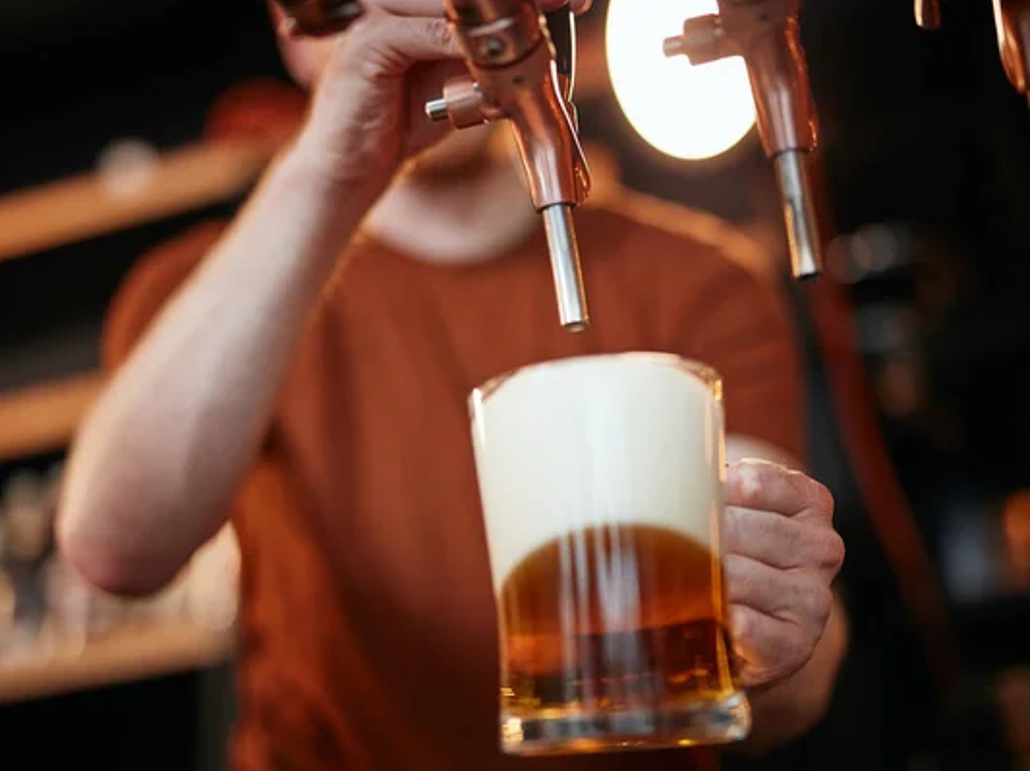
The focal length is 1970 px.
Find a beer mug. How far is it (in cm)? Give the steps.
Position in the image: (609, 555)
Edges: (590, 358), (625, 748)
Size in the image = sqrt((625 - 590)**2 + (748 - 358)**2) = 392 px
True size ~ 15.0 cm
Depth = focal length * true size / size in the image = 1970 * 15.0 / 392 = 75.4 cm
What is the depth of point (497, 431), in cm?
79.0
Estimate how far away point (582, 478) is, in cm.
75.7
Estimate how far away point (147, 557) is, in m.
1.104
